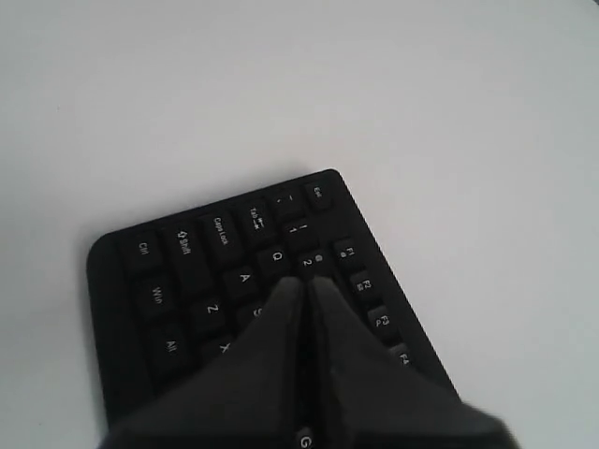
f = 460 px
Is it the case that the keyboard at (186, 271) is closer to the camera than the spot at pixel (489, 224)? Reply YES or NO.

YES

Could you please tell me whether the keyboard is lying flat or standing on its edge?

The keyboard is lying flat on the surface.

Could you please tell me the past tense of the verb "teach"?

Taught

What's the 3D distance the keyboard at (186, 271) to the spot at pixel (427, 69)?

My estimate is 24.0 centimeters.

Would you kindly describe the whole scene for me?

A black keyboard with white lettering lies at an angle on a plain, pale surface. A dark, blurry shape at the bottom of the view, likely part of the gripper, covers some of the keys. The rest of the surface is mostly empty.

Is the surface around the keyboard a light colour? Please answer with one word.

Yes

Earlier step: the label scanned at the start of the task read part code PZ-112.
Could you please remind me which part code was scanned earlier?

The part code scanned earlier was PZ-112.

